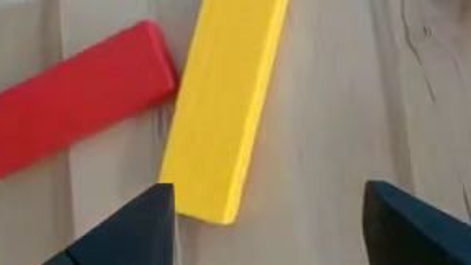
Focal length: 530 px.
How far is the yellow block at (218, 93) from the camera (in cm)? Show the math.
Physical size ≈ 3.1 cm
Opposite edges: (180, 84), (263, 104)
Size in pixels = √((263 - 180)² + (104 - 84)²) = 85 px
Distance from the camera = focal length × physical size / size in pixels = 530 × 3.1 / 85 = 19.3 cm
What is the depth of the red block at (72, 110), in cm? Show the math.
Physical size ≈ 3.1 cm
Opposite edges: (50, 67), (85, 136)
Size in pixels = √((85 - 50)² + (136 - 67)²) = 77 px
Distance from the camera = focal length × physical size / size in pixels = 530 × 3.1 / 77 = 21.3 cm
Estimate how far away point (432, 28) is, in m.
0.19
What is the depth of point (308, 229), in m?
0.20
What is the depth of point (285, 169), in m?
0.20
